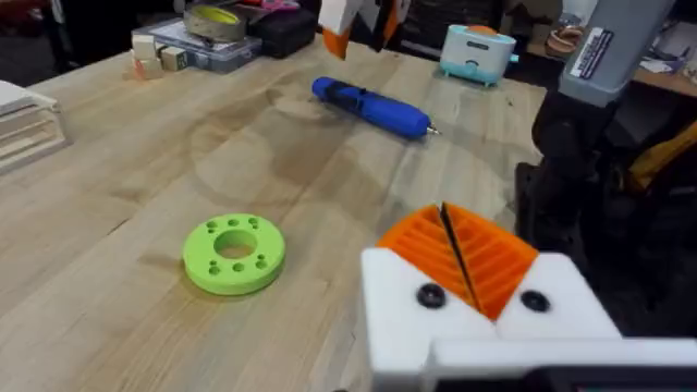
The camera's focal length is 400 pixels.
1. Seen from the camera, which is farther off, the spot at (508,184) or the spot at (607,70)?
the spot at (508,184)
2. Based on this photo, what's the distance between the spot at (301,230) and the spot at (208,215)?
0.097 m
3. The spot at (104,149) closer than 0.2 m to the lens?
no
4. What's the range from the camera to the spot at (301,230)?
0.410 m
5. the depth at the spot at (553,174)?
0.432 m
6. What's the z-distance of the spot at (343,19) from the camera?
0.456 m
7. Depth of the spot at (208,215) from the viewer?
0.410 m
